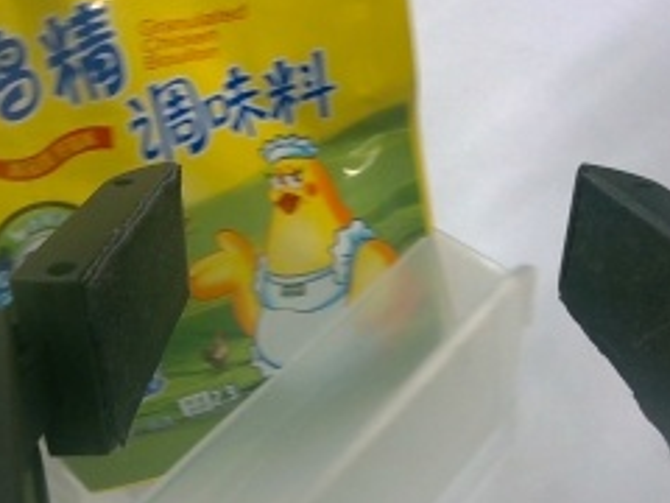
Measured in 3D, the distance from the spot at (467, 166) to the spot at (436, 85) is 80 mm.
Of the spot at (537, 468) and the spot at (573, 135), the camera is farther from the spot at (573, 135).
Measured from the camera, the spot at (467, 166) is 306 mm away.
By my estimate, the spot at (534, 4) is 402 mm from the camera.
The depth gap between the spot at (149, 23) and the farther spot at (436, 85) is 215 mm.
